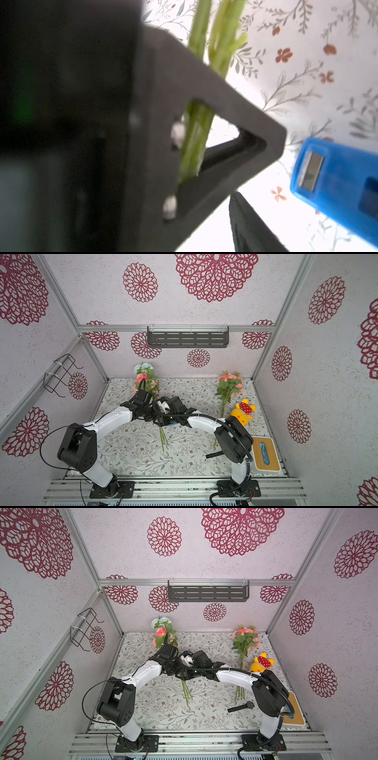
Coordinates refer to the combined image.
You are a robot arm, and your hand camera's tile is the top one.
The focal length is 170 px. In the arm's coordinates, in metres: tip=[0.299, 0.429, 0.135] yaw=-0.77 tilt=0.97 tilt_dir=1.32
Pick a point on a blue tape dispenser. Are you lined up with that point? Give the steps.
Blue tape dispenser: at (361, 187)
Where the gripper would land if lowered vertically: (245, 187)
Error right in the image ≈ 0.087 m
Error up in the image ≈ 0.006 m
Image right, in the arm's axes = (cos(yaw), sin(yaw)) = (cos(-0.77), sin(-0.77)) = (0.718, -0.696)
Image up, in the arm's axes = (-sin(yaw), cos(yaw)) = (0.696, 0.718)
Move = error right × image right + error up × image up = 0.087 × (0.718, -0.696) + 0.006 × (0.696, 0.718) = (0.067, -0.056) m
New position = tip + move = (0.299, 0.429) + (0.067, -0.056) = (0.366, 0.373) m
Distance to move = √(0.067² + (-0.056)²) = 0.087 m
Lined up (within 0.02 m)? 0.087 ≥ 0.02, so no
